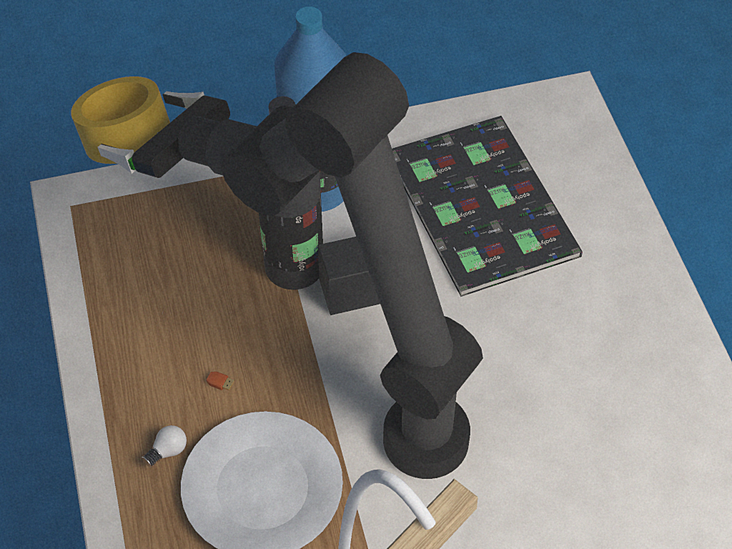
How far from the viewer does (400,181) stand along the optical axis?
4.080 feet

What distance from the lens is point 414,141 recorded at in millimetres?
1833

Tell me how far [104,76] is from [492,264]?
1.716 metres

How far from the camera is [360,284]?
1632mm

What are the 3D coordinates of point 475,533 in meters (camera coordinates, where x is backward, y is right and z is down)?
(-1.503, 0.123, 0.291)

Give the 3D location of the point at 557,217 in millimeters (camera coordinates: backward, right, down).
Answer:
(-1742, 249, -74)

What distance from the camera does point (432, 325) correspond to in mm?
1352

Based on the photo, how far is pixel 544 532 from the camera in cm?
150.4

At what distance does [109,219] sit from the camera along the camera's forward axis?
5.760 ft

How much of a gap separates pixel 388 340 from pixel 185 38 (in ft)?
5.808

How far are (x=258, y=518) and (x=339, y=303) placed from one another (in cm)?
29.3

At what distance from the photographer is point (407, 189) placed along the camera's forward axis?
1.776m

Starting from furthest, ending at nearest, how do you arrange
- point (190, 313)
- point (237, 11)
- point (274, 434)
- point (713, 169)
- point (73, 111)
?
point (237, 11) → point (713, 169) → point (190, 313) → point (274, 434) → point (73, 111)

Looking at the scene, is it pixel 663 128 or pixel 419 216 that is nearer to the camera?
pixel 419 216

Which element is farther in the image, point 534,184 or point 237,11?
point 237,11

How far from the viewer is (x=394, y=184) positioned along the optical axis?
1231 mm

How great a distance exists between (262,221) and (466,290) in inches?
10.82
